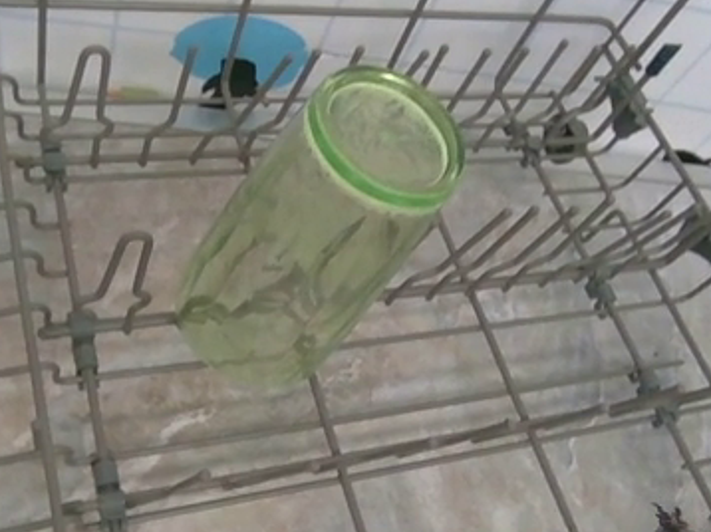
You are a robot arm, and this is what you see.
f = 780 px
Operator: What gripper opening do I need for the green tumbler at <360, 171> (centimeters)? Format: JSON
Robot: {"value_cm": 6.8}
